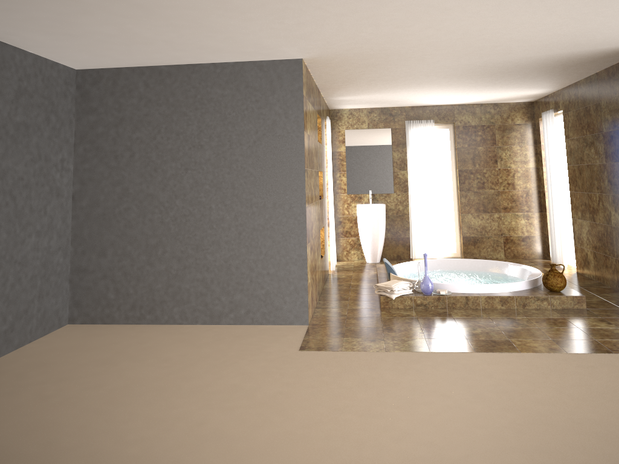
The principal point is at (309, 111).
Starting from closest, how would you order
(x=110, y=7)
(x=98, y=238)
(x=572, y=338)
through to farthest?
1. (x=110, y=7)
2. (x=572, y=338)
3. (x=98, y=238)

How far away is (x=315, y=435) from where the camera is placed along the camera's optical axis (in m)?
2.72

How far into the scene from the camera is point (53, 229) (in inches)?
191

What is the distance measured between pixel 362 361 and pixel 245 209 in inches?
70.2

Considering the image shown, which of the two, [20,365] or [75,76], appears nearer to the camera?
[20,365]

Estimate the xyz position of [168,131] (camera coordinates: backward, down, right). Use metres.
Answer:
(-5.16, 0.19, -1.39)

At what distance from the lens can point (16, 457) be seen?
2574 mm

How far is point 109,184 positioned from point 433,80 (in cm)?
391

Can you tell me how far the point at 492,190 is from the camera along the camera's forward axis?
8.43 metres

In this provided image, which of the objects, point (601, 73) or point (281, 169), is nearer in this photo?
point (281, 169)

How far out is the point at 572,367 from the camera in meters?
3.59

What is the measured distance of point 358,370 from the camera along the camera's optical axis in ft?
11.9

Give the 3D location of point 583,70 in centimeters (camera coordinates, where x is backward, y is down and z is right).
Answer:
(-605, -48, 317)

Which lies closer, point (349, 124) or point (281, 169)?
point (281, 169)

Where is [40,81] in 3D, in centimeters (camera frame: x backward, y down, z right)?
(-474, -28, -244)

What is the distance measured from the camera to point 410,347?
410 cm

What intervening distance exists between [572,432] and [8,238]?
4.15 meters

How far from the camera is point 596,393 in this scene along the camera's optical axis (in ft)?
10.4

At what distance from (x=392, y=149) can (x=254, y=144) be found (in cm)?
411

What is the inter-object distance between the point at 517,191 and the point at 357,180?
2.55 meters

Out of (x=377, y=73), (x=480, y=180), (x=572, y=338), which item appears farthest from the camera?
(x=480, y=180)

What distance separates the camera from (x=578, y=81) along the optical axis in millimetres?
6737

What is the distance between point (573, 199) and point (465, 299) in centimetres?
276
